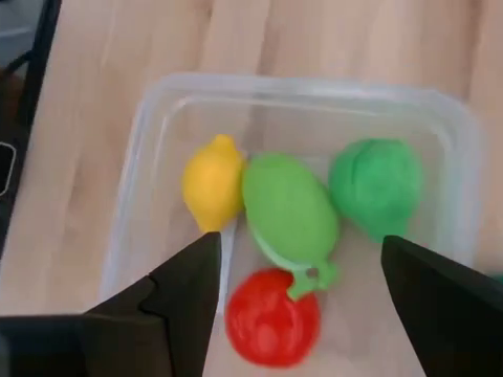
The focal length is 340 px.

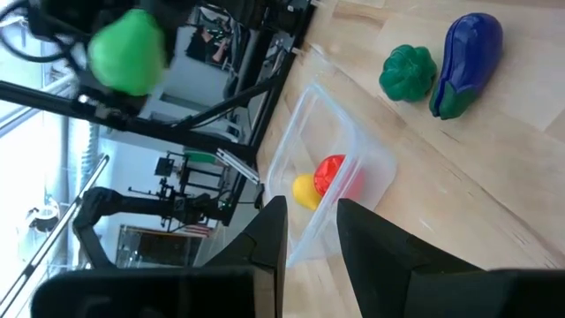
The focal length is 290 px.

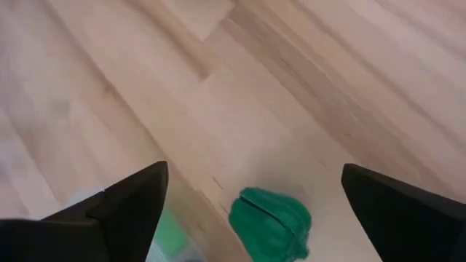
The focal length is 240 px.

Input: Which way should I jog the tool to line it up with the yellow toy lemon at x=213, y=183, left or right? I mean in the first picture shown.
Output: left
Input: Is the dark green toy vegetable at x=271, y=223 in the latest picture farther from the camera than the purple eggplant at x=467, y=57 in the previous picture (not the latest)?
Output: No
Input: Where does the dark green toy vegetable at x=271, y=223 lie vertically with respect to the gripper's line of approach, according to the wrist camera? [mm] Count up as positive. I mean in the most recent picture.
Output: -45
